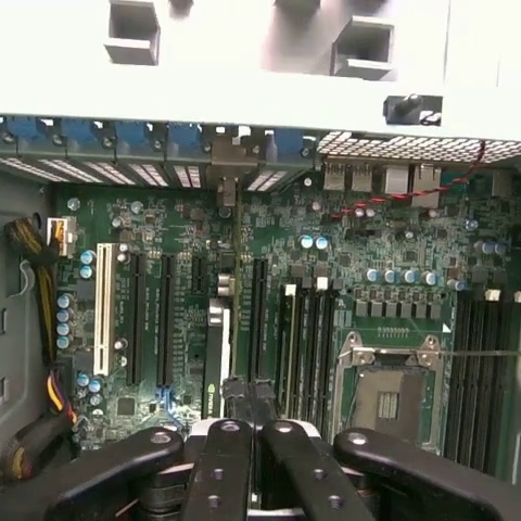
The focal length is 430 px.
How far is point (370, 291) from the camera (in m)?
0.29
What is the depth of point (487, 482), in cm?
8.3
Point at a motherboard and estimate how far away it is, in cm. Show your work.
Pixel: (301, 288)
Edge pixels: (58, 304), (457, 309)
Apparent span = √((457 - 58)² + (309 - 304)²) = 399 px
Real span ≈ 27.3 cm
Depth = focal length · real span / apparent span = 430 · 27.3 / 399 = 29.4 cm
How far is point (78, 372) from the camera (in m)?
0.29
